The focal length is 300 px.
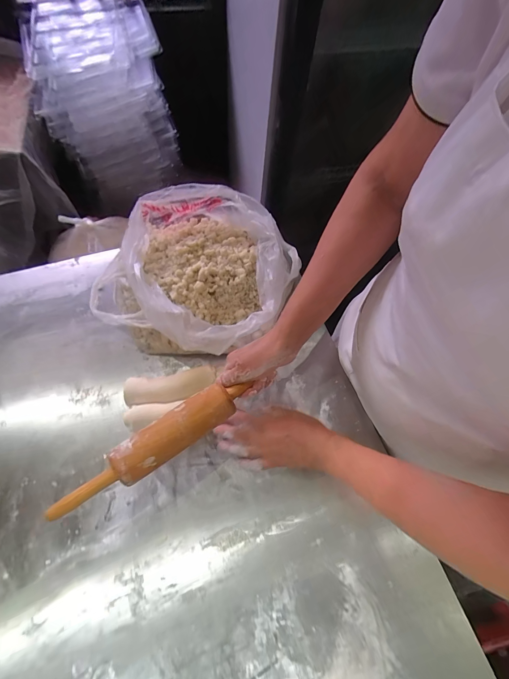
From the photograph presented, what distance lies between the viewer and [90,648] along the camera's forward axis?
1.272 feet

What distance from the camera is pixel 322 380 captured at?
0.56 metres

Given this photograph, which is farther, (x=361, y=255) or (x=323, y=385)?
(x=323, y=385)

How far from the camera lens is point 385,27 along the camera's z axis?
576 mm

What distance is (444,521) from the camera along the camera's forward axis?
0.899ft

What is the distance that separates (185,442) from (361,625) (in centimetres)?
36.4

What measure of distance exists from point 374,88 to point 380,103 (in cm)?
5.8

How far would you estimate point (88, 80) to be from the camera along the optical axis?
2.261 feet

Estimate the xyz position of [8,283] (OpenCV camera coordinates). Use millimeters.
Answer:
(-498, -111, 603)

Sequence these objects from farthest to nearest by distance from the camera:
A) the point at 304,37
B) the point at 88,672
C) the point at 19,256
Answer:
the point at 19,256 > the point at 304,37 > the point at 88,672

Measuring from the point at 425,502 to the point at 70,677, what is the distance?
1.635 ft

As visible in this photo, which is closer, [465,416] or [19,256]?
[465,416]

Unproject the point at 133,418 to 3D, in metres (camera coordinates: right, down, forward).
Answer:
(-0.193, 0.126, 0.474)

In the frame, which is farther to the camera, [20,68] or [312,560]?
[20,68]

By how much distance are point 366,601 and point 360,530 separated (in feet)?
0.29

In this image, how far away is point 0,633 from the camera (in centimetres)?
38.8

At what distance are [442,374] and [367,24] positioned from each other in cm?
65.0

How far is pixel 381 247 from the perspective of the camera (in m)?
0.38

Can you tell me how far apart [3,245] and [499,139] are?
0.94 meters

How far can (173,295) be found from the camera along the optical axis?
521mm

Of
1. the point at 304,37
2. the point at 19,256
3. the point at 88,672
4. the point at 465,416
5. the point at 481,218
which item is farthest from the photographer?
the point at 19,256

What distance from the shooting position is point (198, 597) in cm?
42.0

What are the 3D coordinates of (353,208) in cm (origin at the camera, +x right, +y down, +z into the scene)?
(11.8, -15.6, 36.7)
